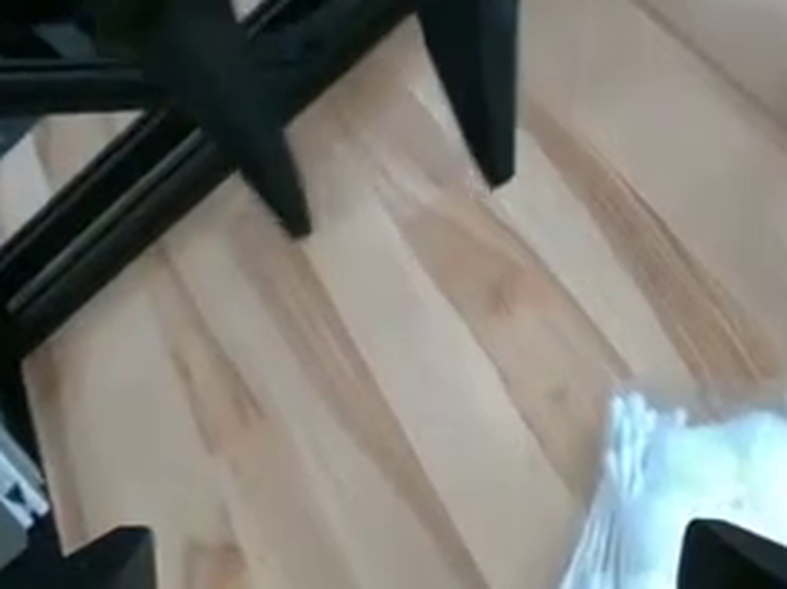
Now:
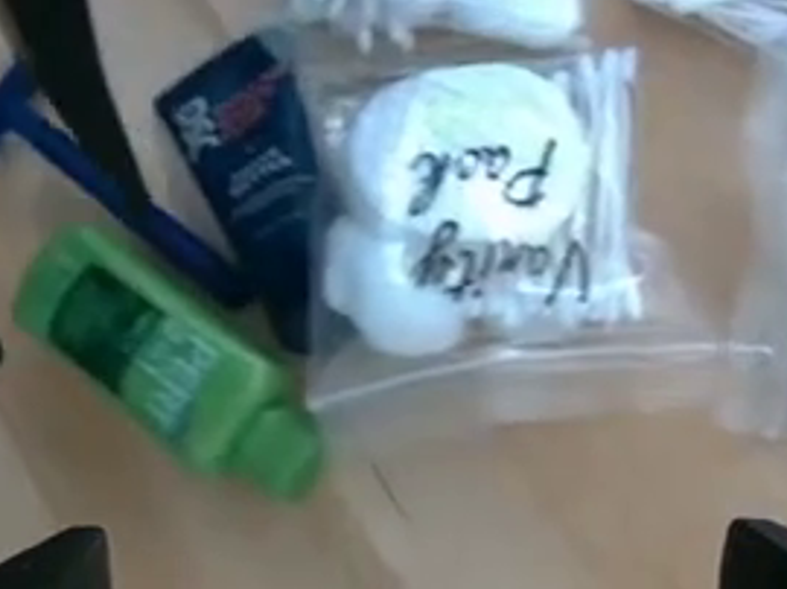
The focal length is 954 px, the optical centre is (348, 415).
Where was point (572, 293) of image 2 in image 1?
out of view
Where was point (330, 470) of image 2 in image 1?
out of view
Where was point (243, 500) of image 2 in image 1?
out of view
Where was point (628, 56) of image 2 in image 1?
out of view
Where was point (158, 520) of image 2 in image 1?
out of view
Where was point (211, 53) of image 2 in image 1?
out of view
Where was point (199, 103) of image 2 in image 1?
out of view
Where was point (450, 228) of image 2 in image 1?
out of view
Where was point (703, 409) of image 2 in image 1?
out of view
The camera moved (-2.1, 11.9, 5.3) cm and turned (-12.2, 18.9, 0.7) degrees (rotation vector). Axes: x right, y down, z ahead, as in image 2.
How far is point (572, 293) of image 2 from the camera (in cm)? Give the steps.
In image 1: out of view, so can't triangulate
Estimated depth ≈ 22.7 cm
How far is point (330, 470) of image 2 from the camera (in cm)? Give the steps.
In image 1: out of view, so can't triangulate
Estimated depth ≈ 25.9 cm
